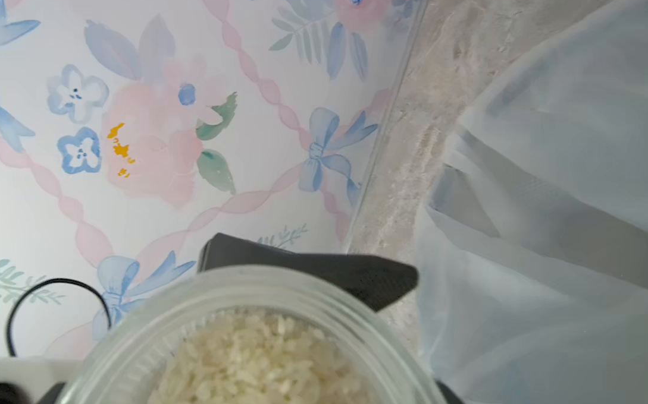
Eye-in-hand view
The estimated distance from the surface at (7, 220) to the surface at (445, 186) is 21.3 inches.
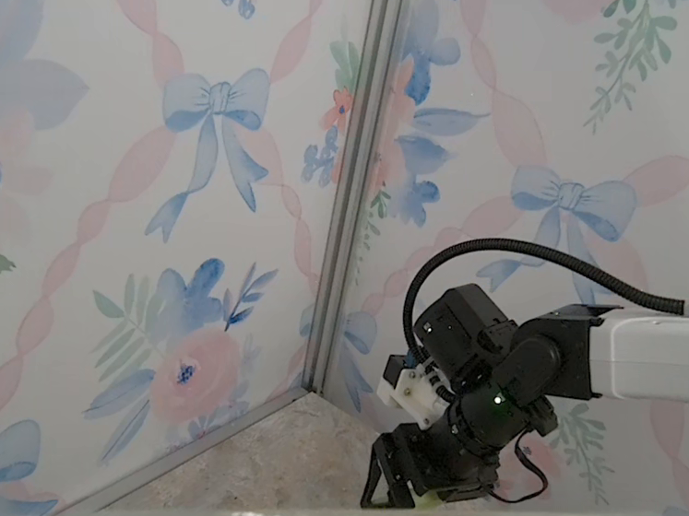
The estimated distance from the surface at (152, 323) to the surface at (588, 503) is 22.2 inches.
